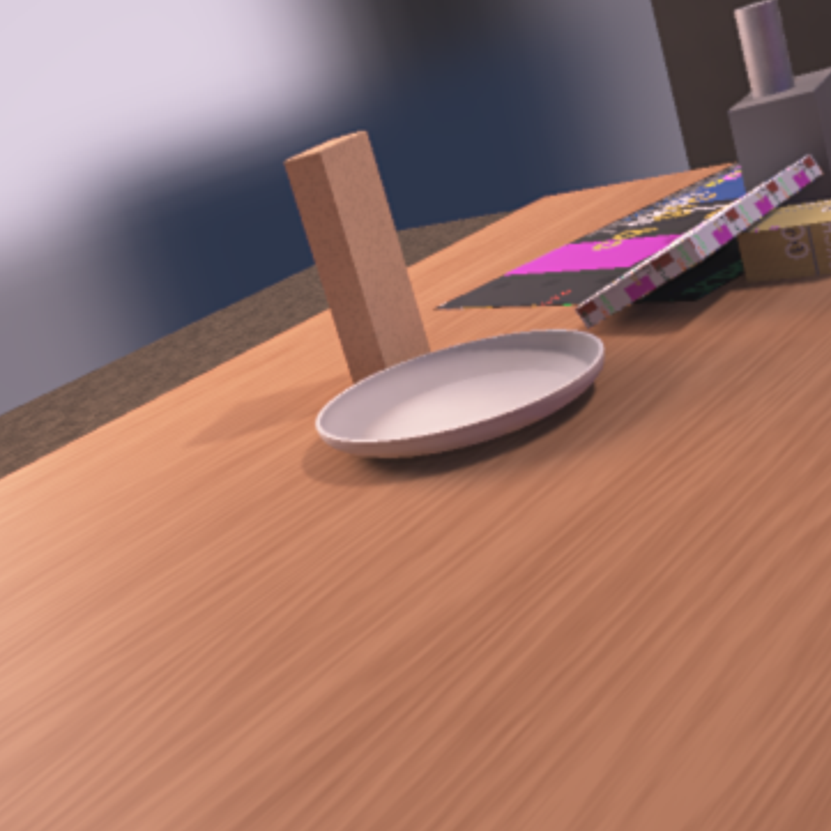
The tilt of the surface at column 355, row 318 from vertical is 0°.
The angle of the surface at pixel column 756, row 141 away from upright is 0°.
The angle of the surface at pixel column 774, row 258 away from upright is 0°.
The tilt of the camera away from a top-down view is 73°.
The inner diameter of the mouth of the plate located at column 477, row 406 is 13.5 centimetres.
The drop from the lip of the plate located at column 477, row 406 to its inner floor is 1.4 centimetres.
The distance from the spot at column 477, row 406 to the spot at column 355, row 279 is 10.7 centimetres.
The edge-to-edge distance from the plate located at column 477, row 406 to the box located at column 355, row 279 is 1.3 centimetres.
